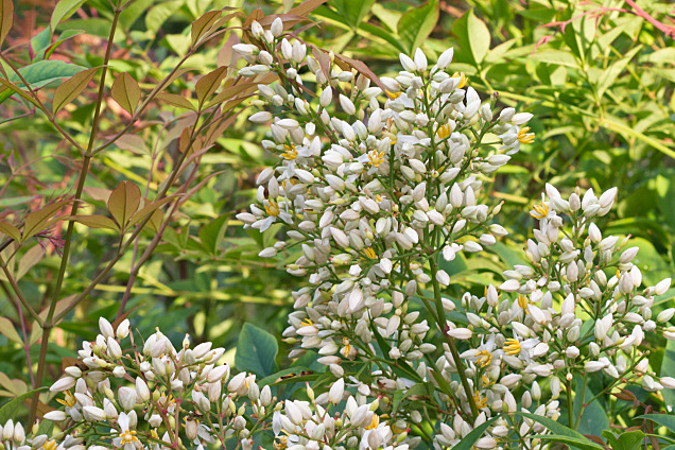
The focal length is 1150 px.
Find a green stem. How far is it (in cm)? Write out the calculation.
Location: (73, 223)
Edges: (28, 428), (116, 7)
Size in the image = √((116 - 28)² + (428 - 7)²) = 430 px
Real size ≈ 15.2 cm
Depth = focal length · real size / size in the image = 1150 · 15.2 / 430 = 40.7 cm
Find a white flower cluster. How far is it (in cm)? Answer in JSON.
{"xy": [405, 244], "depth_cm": 34.7}
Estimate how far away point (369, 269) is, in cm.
35.8
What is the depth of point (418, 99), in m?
0.36
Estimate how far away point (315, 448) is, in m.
0.32
